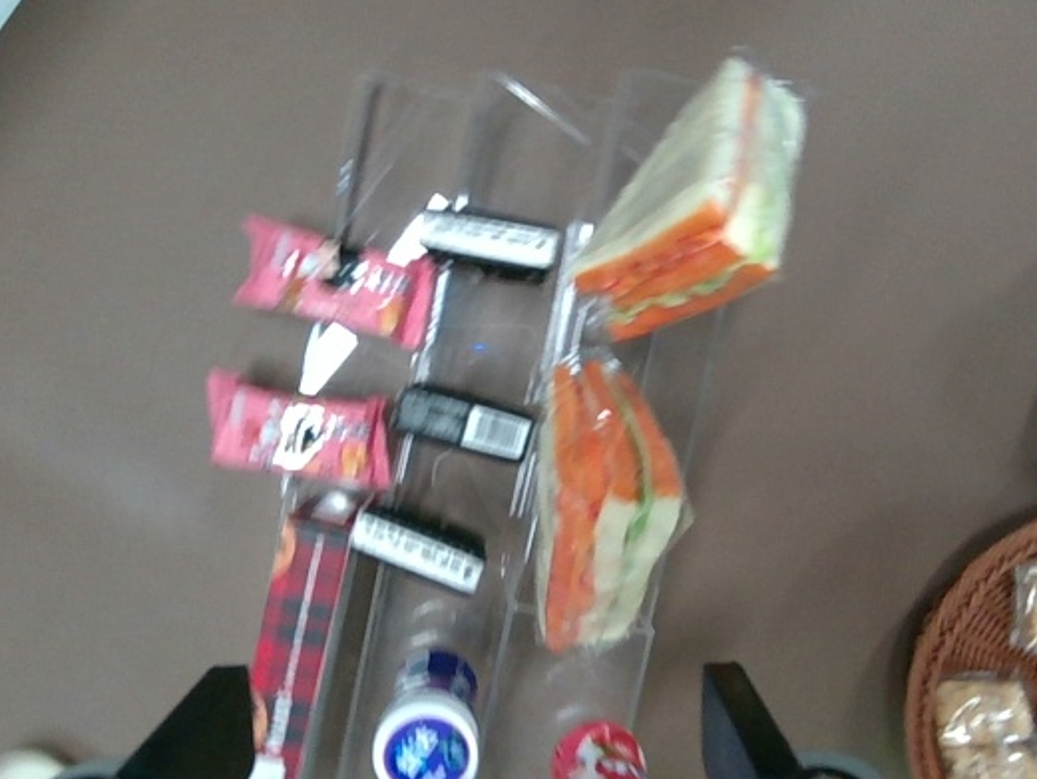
Operator: hey which is further back, the capped jars or the sandwich
Robot: the capped jars
Operator: Tell me the actual length of the sandwich. (Unit: metres)
Robot: approx. 0.15 metres
Operator: Calculate the distance from the black boxes @ (462,429) to the capped jars @ (426,744). (Unit: metres)
Robot: approx. 0.16 metres
Operator: What's the z-distance of the black boxes from the camera (metres)?
Robot: approx. 0.41 metres
